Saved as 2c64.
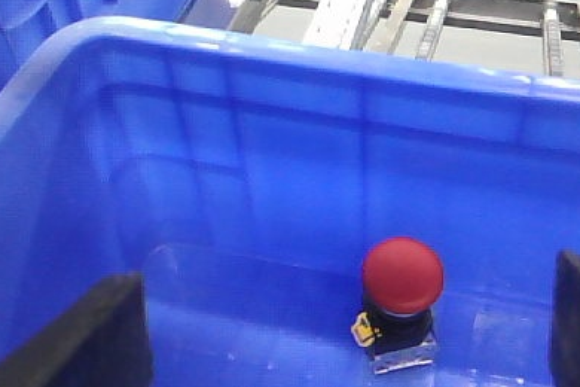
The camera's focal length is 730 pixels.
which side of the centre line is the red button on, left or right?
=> right
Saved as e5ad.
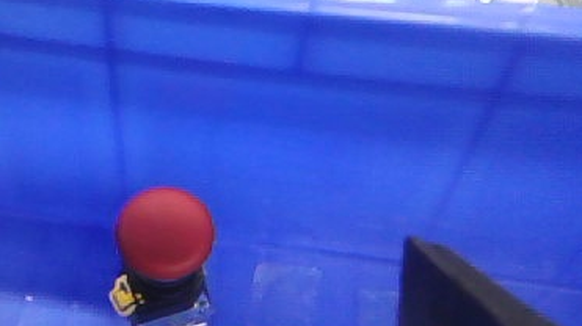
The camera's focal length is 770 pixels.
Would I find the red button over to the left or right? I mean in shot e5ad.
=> left
